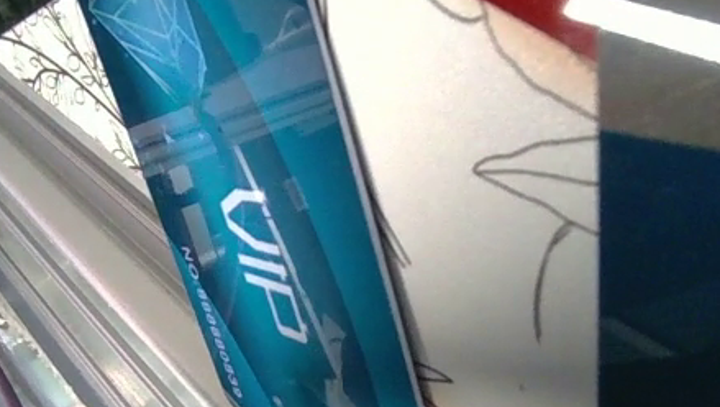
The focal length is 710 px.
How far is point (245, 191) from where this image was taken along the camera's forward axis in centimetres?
8.2

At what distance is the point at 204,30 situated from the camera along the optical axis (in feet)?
0.247

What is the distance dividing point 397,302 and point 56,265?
0.134 meters

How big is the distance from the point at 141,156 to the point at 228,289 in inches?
0.93

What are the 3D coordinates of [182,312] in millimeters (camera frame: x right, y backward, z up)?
(-34, -132, -21)

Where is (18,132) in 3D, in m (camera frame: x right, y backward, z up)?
(-0.089, -0.180, 0.019)

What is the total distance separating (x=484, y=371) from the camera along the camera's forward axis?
0.064 metres

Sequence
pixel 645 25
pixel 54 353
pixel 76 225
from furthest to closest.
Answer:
1. pixel 54 353
2. pixel 76 225
3. pixel 645 25

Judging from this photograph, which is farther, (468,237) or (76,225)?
(76,225)

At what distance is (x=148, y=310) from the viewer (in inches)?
5.40

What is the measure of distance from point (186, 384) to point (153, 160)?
0.048 m

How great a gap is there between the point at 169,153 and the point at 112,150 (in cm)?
2.7

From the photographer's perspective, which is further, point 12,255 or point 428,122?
point 12,255

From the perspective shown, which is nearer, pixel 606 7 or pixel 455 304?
pixel 606 7

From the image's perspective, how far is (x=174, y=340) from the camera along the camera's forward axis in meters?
0.131

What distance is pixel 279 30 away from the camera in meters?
0.065

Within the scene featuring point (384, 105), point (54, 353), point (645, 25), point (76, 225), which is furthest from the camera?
point (54, 353)

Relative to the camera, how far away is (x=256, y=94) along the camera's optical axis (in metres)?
0.073

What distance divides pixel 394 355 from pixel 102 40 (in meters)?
0.061

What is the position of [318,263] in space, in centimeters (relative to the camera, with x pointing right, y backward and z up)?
(-0.5, -7.6, -0.6)

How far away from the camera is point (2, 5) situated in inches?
2.86

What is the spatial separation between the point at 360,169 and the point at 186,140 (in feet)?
0.108

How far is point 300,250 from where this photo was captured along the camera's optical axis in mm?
78
